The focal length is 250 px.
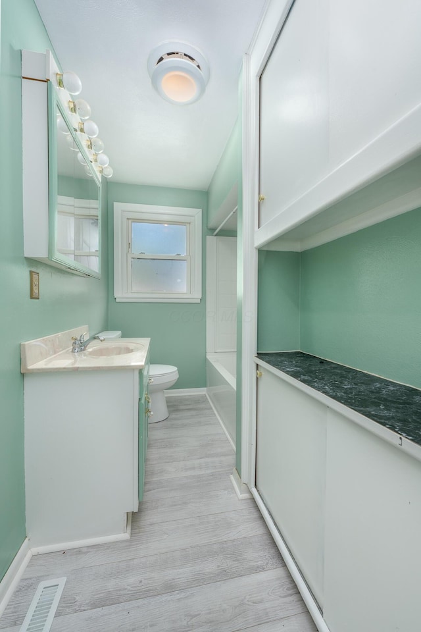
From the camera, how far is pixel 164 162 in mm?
2479

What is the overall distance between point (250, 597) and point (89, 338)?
71.0 inches

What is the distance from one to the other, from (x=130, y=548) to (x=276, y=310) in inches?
54.2

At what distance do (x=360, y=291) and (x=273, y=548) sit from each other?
1.22m

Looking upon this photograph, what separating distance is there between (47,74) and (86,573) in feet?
6.98

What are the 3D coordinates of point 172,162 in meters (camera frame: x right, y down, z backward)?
(-0.37, -1.50, -2.47)

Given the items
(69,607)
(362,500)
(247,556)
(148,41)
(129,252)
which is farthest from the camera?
(129,252)

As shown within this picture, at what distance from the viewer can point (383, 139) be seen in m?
0.59

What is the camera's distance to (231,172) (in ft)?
6.68

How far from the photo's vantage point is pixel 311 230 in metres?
1.23

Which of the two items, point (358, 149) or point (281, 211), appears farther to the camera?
point (281, 211)

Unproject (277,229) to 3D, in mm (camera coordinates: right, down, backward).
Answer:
(297, -385, -1127)

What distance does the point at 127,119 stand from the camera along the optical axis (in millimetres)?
1914

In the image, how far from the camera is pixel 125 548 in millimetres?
1168

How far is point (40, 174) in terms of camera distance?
1133 mm

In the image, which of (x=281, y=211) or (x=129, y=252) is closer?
(x=281, y=211)

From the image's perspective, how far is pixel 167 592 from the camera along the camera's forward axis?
3.20 feet

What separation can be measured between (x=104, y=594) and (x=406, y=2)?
77.4 inches

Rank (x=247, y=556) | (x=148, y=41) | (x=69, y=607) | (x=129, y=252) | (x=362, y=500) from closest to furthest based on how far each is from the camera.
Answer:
(x=362, y=500) → (x=69, y=607) → (x=247, y=556) → (x=148, y=41) → (x=129, y=252)

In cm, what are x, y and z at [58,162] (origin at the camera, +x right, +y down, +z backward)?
(-75, -76, -125)

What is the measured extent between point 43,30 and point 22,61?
1.38ft

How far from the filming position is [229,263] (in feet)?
10.4

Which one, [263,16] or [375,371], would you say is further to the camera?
[263,16]
